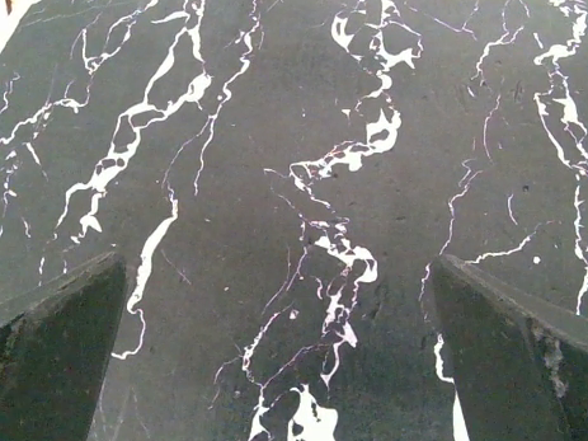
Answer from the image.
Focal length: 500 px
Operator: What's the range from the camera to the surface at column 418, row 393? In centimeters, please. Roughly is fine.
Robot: About 19 cm
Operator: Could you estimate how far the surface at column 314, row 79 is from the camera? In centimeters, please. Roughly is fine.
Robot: About 27 cm
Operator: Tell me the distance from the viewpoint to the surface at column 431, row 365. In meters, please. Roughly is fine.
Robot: About 0.20 m
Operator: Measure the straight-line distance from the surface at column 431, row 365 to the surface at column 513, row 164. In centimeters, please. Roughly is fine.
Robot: About 10 cm
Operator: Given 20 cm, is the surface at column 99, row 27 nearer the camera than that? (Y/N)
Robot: N
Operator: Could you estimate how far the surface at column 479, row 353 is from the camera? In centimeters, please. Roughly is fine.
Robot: About 12 cm
